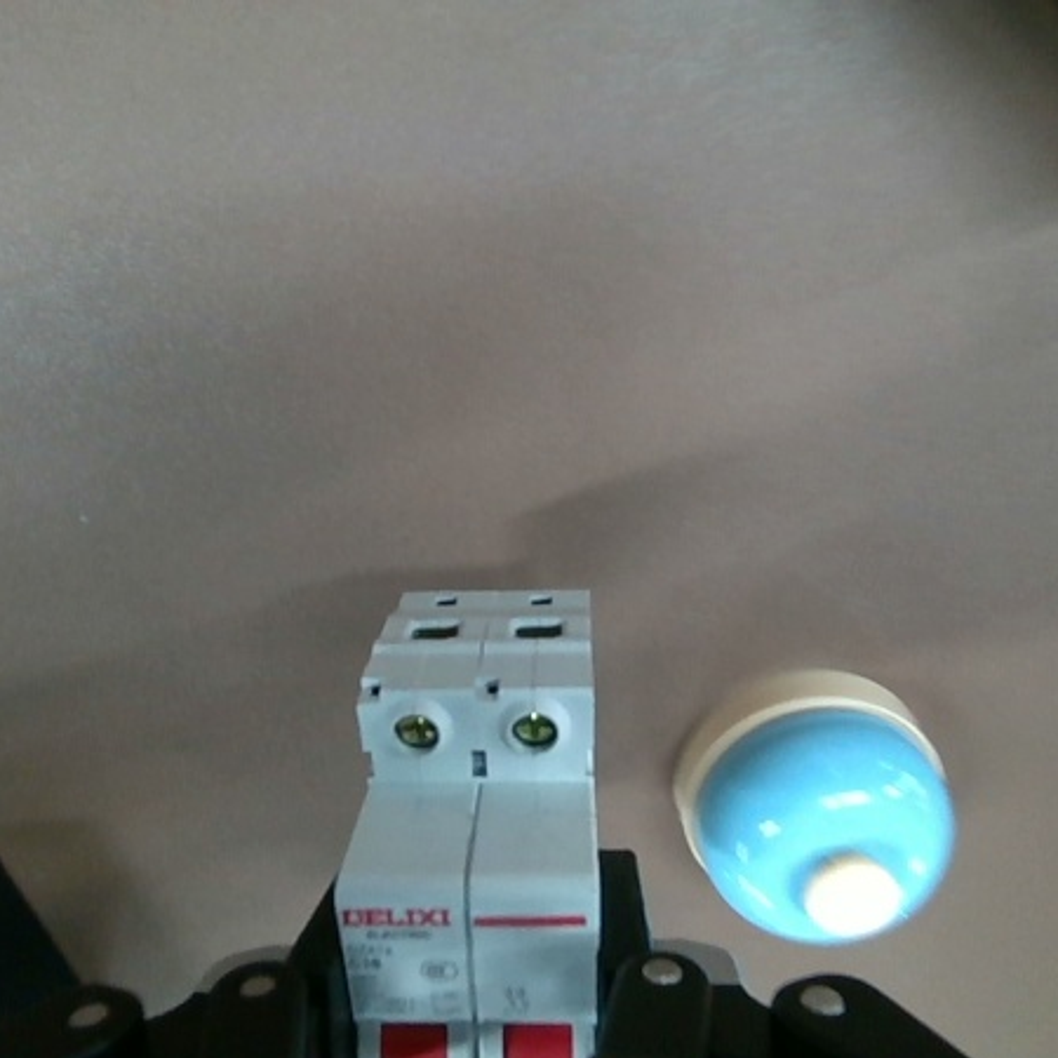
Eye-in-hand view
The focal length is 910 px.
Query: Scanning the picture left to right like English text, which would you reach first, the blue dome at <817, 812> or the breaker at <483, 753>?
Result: the breaker
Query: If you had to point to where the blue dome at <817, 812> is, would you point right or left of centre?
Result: right
